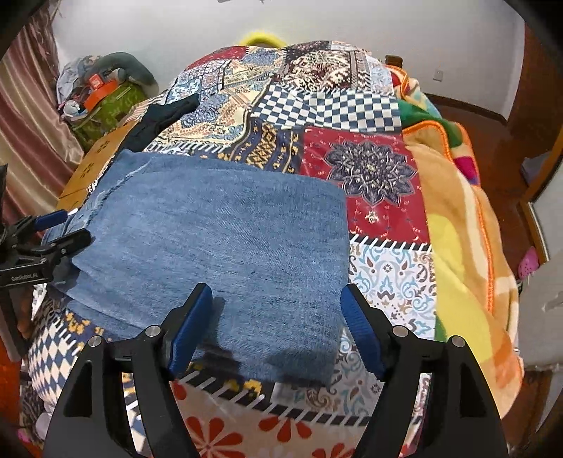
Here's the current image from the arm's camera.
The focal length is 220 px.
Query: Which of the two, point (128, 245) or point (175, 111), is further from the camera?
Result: point (175, 111)
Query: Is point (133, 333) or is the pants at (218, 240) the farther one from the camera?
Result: pants at (218, 240)
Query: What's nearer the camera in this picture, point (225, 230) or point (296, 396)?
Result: point (296, 396)
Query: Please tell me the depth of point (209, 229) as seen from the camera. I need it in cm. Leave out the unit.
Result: 17.0
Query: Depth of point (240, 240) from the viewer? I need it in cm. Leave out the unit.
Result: 16.6
